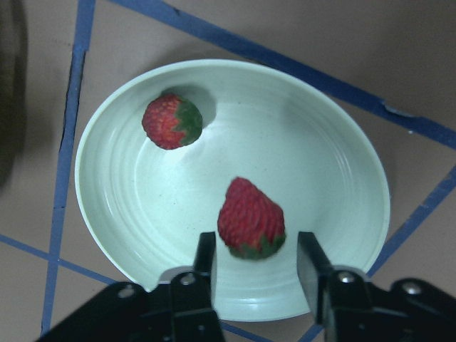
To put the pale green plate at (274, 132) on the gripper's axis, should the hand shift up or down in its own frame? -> up
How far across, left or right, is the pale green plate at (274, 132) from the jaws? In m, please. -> right 0.011 m
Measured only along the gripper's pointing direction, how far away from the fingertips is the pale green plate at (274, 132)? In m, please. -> 0.048 m
